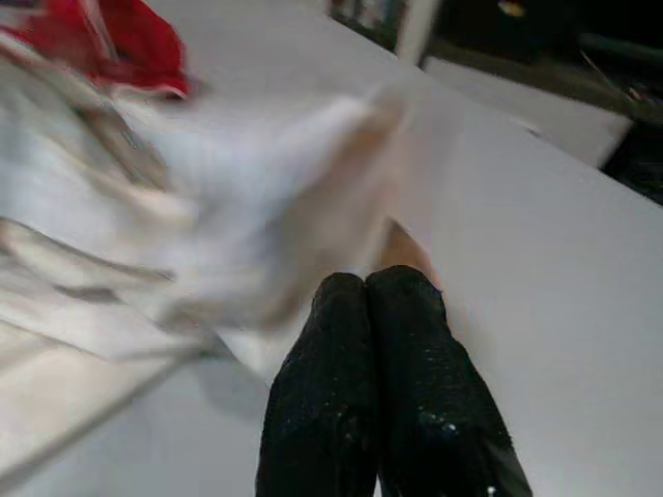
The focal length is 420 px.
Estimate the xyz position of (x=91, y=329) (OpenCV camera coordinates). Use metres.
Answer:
(-0.111, 0.041, 0.191)

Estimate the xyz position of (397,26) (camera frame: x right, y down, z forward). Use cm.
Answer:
(19.2, -61.3, 116.5)

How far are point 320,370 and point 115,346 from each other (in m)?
0.163

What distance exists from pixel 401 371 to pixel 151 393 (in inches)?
6.49

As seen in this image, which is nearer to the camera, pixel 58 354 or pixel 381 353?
pixel 381 353

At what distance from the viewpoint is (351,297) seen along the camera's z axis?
8.0 centimetres

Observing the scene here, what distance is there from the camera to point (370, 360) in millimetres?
65

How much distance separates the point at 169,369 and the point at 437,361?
0.533 ft

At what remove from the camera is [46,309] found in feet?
0.633

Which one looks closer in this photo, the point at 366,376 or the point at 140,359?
the point at 366,376

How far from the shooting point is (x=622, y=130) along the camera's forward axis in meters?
1.019

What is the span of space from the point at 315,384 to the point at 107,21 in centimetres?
49.1

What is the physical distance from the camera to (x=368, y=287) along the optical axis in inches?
3.56

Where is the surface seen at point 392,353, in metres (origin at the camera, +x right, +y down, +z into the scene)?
(0.010, 0.018, 0.067)

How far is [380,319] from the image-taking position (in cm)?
7.6

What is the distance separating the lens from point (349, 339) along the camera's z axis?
6.7cm

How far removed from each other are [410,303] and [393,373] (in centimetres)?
1.5

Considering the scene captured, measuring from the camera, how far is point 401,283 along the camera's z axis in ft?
0.273

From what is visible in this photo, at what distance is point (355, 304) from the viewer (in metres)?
0.078

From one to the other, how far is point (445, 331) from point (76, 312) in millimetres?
188
